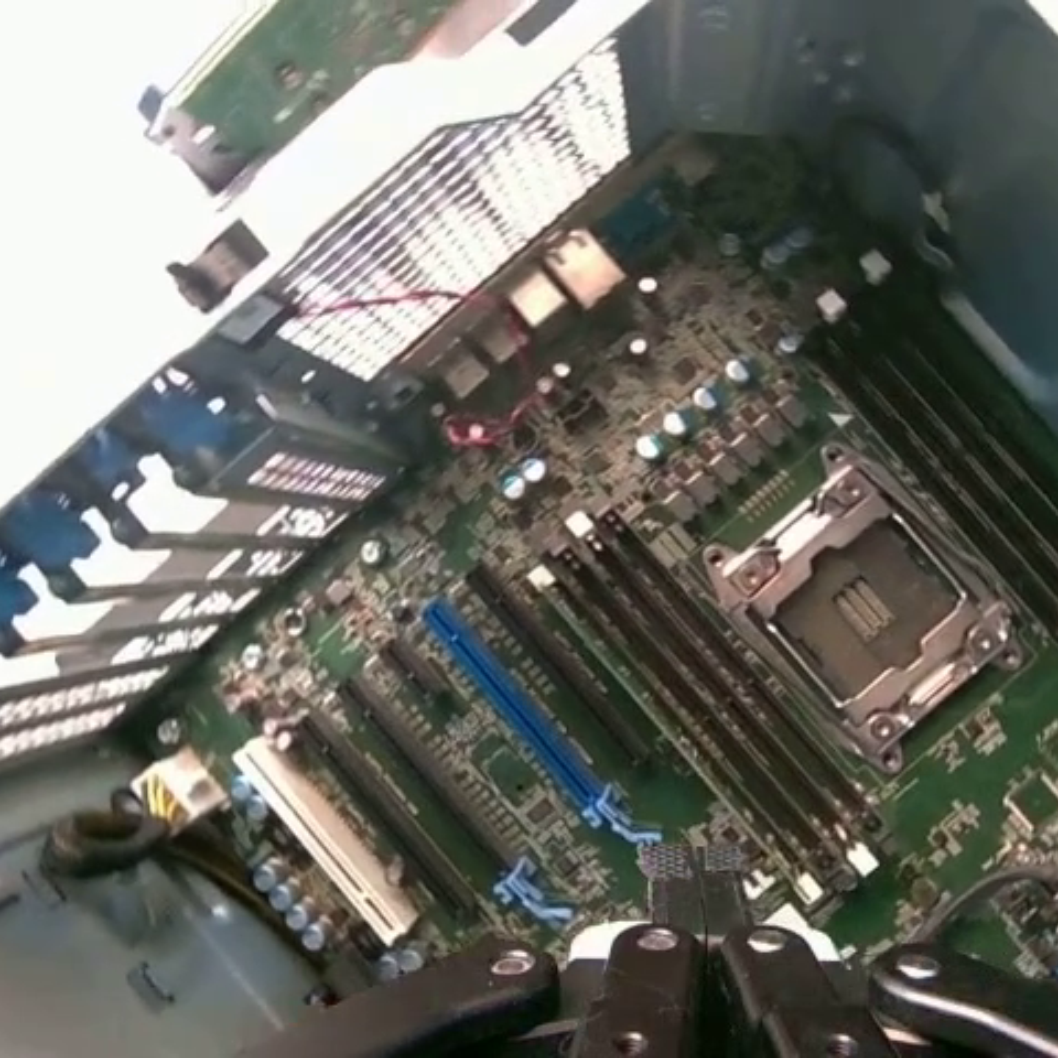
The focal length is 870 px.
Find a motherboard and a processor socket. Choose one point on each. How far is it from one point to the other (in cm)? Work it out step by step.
Motherboard: pixel (746, 571), depth ≈ 30.5 cm
Processor socket: pixel (858, 594), depth ≈ 31.0 cm
Gap in the image plane ≈ 4.1 cm
Depth gap = 31.0 − 30.5 = 0.5 cm
Total distance = √(gap in the image plane² + depth gap²) = √(4.1² + 0.5²) = 4.1 cm
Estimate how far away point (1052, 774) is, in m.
0.31
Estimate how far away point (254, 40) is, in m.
0.26
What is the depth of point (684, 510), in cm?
30.6
